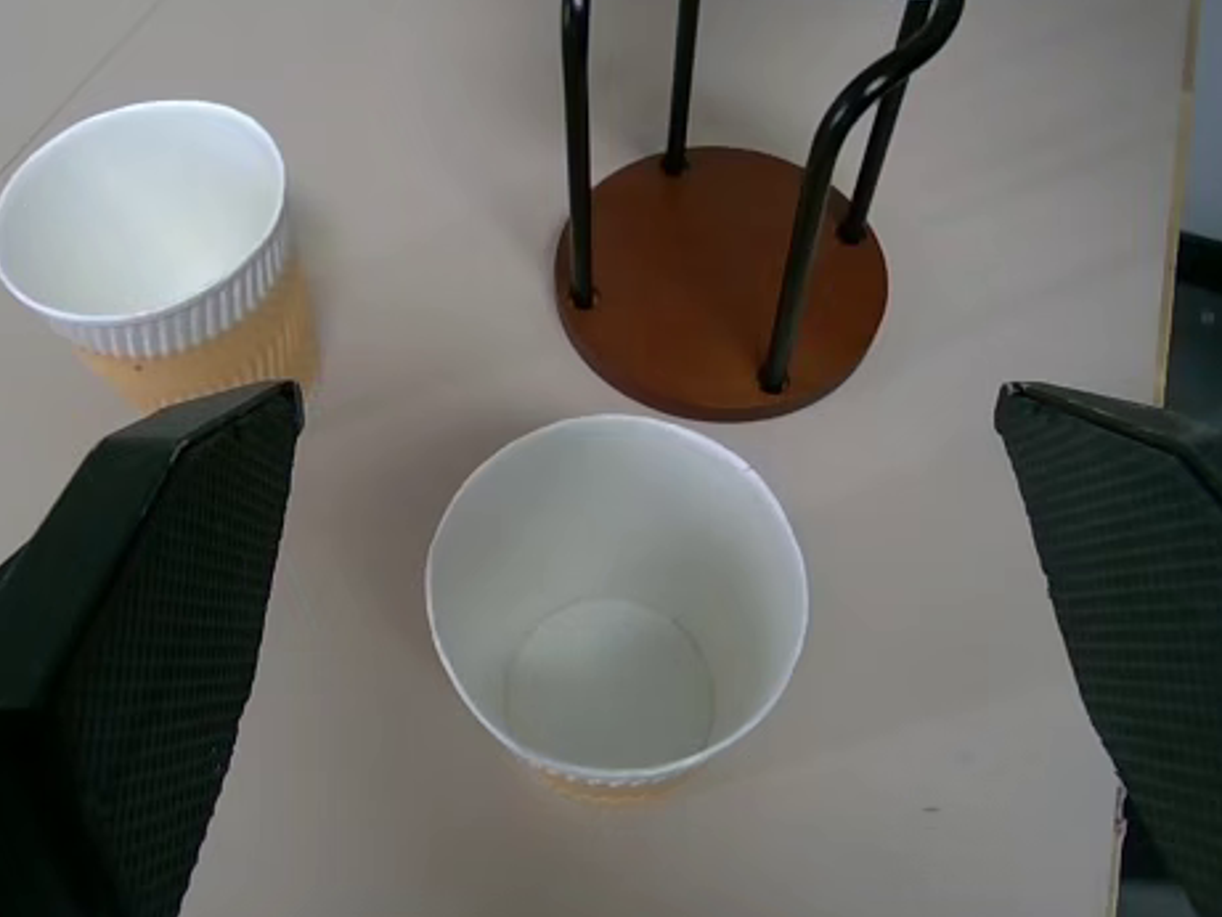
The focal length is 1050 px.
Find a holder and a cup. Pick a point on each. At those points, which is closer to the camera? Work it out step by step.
Holder: at (687, 314), depth ≈ 32.2 cm
Cup: at (141, 229), depth ≈ 28.8 cm
Compare the depths: 28.8 < 32.2
Answer: cup
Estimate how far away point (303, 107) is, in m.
0.392
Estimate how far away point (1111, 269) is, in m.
0.331
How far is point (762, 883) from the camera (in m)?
0.244
